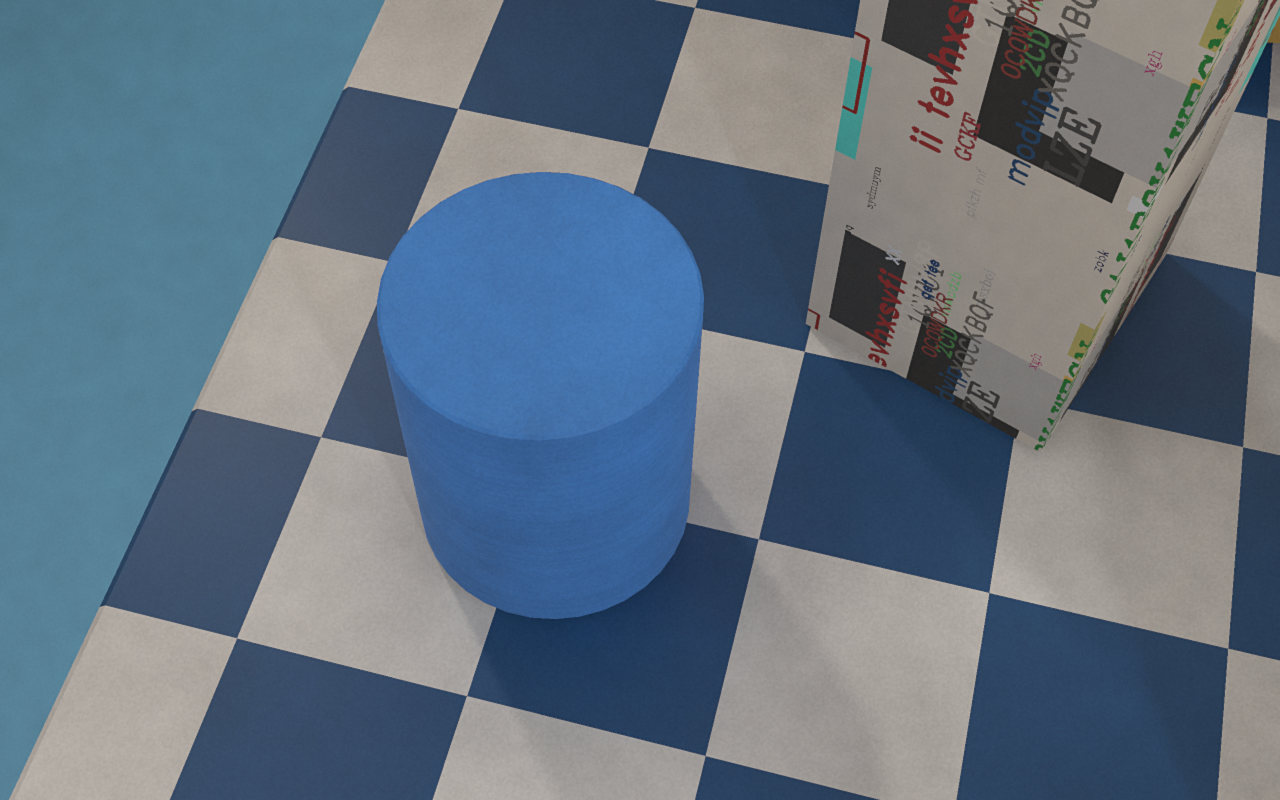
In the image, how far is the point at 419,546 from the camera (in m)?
0.370

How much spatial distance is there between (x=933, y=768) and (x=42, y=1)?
1.585 meters

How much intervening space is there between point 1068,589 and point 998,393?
0.047 m

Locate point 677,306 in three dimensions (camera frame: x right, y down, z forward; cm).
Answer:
(0.7, -1.8, 30.8)

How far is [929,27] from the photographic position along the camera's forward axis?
0.998 ft

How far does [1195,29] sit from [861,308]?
12.7 cm

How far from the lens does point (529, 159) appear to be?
0.430m

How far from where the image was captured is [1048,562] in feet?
1.213

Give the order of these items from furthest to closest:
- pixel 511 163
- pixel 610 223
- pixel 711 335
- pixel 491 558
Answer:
1. pixel 511 163
2. pixel 711 335
3. pixel 491 558
4. pixel 610 223

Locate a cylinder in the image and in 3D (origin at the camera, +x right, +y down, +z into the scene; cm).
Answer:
[546,388], at (-1.7, -0.2, 29.8)

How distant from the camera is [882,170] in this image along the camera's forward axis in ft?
1.123

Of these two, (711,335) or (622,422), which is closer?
(622,422)

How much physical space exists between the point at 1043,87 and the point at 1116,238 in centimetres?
3.6

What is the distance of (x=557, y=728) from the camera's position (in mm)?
348

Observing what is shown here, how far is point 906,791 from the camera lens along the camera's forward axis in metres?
0.342

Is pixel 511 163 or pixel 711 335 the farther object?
pixel 511 163

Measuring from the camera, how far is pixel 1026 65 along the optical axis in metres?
0.297

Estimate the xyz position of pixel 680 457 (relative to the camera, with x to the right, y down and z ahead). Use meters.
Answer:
(0.008, 0.012, 0.332)
